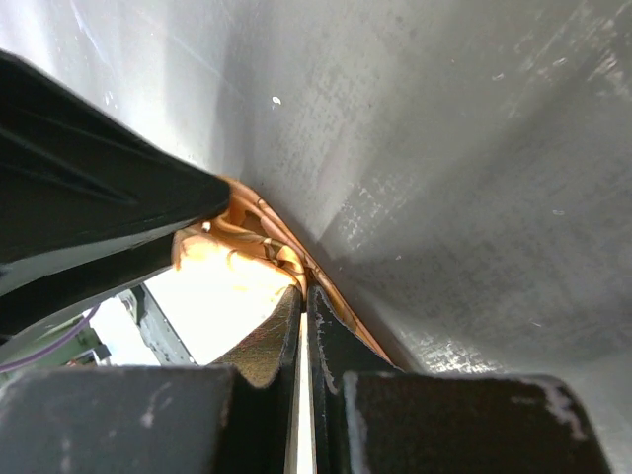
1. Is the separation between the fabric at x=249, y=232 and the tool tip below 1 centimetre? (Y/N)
N
